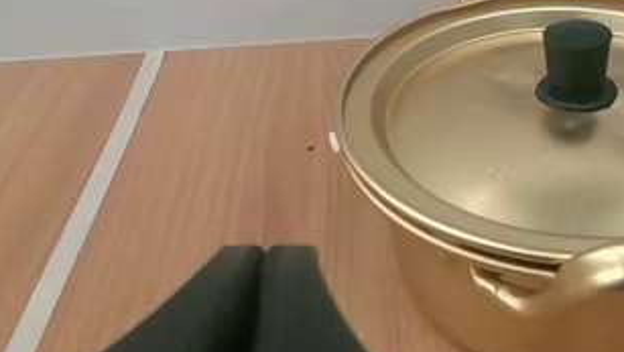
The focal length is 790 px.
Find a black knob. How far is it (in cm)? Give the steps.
Pixel: (578, 43)
Endpoints: (577, 19), (577, 110)
Size in pixels = 110 - 19 = 91 px
Actual size ~ 3.2 cm
Depth = focal length * actual size / size in pixels = 790 * 3.2 / 91 = 27.8 cm
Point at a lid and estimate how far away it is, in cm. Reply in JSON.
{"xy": [533, 125], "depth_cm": 26.9}
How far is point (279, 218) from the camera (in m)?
0.353
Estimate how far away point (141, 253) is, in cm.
34.1
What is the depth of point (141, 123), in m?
0.433
